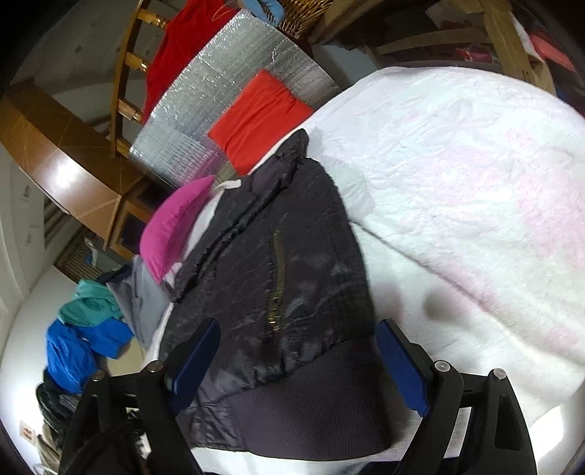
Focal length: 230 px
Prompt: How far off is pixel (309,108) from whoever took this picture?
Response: Roughly 72.6 centimetres from the viewpoint.

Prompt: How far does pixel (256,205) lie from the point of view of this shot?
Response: About 36.9 centimetres from the camera.

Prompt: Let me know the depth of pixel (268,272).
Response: I'd estimate 25.6 centimetres.

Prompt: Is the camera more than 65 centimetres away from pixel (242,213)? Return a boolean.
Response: false

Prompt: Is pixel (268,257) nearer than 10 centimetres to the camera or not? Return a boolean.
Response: false

